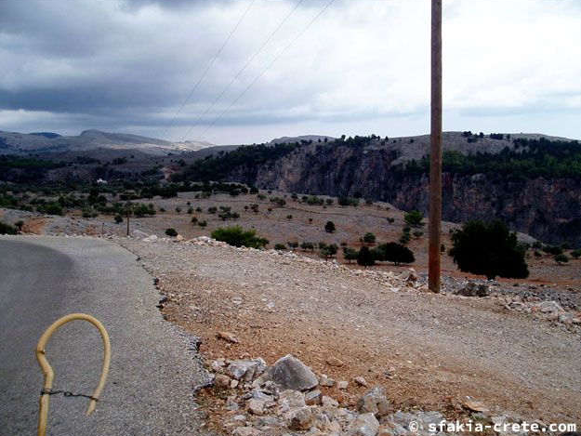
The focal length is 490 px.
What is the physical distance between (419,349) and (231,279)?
422 centimetres

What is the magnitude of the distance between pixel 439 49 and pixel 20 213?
30087mm

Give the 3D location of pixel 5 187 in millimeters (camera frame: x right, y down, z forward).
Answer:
(-38257, -4101, 65084)

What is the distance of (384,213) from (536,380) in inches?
2243

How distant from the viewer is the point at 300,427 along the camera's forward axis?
413cm

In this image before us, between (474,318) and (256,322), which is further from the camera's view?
(474,318)

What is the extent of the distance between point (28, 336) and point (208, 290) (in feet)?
9.68

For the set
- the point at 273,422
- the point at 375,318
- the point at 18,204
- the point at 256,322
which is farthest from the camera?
the point at 18,204

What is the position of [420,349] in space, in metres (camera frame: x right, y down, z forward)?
(1.96, 1.98, 7.34)

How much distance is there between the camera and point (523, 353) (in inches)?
318

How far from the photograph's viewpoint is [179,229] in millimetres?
41585

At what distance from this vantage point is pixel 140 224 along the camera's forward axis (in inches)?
1608

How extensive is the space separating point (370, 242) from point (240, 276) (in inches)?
1424

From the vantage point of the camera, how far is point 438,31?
11.4 meters

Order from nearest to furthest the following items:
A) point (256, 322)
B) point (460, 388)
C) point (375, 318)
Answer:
point (460, 388)
point (256, 322)
point (375, 318)

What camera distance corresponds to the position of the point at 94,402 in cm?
263

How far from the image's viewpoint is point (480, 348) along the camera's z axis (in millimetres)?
7977

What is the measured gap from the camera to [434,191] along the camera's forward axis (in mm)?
11378

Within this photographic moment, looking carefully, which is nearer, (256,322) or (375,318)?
(256,322)

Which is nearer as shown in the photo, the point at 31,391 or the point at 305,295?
the point at 31,391

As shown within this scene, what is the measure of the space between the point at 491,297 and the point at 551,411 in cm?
586

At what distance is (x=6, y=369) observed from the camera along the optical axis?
5982mm

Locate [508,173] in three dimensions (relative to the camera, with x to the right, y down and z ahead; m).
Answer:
(34.17, -6.97, 76.03)
